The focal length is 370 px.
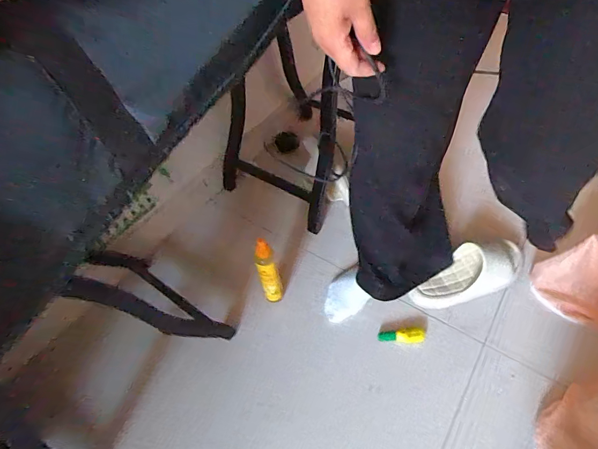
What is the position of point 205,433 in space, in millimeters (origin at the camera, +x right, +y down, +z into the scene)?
(-187, 419, 765)

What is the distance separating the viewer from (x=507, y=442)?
0.663m

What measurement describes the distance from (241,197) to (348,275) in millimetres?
426

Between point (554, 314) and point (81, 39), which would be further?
point (554, 314)

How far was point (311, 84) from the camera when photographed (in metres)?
1.134

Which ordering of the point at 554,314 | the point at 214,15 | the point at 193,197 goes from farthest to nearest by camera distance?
the point at 193,197
the point at 554,314
the point at 214,15

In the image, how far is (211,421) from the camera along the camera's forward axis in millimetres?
772

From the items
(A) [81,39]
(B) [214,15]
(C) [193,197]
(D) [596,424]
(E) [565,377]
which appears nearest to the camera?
(A) [81,39]

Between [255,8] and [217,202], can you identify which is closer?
[255,8]

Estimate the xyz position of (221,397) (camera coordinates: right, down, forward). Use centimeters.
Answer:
(-16.1, 35.8, 78.8)

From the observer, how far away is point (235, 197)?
110.5 centimetres

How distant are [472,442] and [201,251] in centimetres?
77.0

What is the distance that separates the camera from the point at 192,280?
3.368ft

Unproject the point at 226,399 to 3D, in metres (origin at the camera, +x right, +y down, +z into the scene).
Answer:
(-0.151, 0.361, 0.787)

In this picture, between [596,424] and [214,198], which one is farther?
[214,198]

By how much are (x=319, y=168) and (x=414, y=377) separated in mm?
500

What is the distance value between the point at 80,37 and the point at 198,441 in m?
0.728

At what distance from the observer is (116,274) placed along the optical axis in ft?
2.810

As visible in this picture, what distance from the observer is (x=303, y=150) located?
117.3cm

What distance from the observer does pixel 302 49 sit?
1092 mm

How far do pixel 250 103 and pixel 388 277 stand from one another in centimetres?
59.5

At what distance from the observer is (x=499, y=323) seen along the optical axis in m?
0.797

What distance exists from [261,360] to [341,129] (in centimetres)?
53.9
